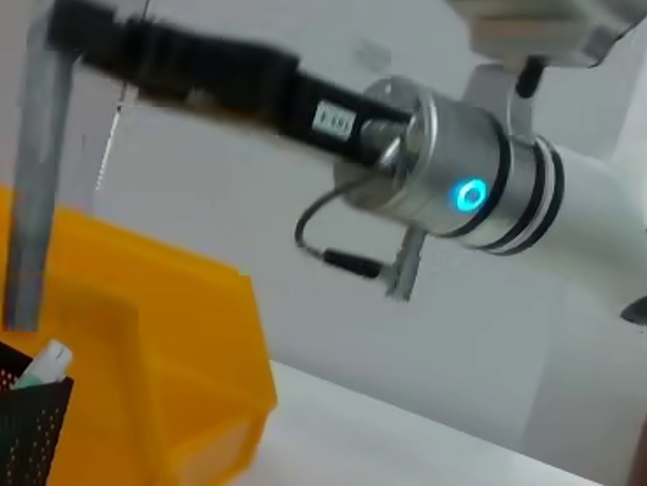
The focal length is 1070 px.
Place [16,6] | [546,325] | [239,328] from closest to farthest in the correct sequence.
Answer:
[239,328] < [16,6] < [546,325]

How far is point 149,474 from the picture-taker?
17.23 inches

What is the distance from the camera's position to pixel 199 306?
0.561 meters

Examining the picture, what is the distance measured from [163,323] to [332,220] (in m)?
0.315

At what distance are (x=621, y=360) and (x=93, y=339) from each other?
2.263 meters

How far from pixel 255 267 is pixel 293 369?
8.9 cm

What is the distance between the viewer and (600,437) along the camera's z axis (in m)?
2.576

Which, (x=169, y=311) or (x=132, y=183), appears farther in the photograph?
(x=132, y=183)

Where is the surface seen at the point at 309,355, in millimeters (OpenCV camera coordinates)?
(-11, 91, 873)

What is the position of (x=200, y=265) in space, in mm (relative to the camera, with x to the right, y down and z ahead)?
(-64, 12, 560)

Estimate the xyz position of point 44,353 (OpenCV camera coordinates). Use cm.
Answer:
(-9.2, 3.6, 35.2)

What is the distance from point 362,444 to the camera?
723mm

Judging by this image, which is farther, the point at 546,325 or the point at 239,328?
the point at 546,325

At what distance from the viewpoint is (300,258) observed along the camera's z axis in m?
0.870

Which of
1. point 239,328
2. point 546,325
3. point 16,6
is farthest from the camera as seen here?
point 546,325

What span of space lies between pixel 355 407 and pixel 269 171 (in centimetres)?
20.6

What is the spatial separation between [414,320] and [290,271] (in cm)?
10.8

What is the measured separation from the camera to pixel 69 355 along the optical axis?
0.358 metres

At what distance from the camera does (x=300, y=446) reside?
26.94 inches

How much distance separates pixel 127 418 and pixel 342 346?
44.1 cm

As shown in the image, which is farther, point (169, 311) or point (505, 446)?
point (505, 446)

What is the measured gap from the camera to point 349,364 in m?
0.867

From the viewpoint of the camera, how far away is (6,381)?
37.1 cm
